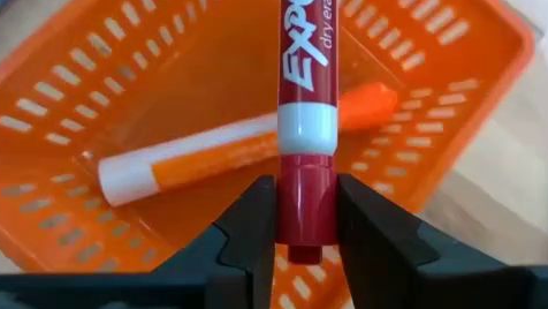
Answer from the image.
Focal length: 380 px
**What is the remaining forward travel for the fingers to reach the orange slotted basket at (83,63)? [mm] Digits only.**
26

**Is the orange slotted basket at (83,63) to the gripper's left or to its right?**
left

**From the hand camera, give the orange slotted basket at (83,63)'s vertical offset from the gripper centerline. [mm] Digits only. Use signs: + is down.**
-33

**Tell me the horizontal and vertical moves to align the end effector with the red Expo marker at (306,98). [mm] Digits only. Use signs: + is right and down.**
[-2, -27]

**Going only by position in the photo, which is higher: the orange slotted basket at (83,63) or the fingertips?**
The orange slotted basket at (83,63).

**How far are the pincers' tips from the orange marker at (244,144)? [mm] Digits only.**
45

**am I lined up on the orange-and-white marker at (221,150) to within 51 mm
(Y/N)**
Y.

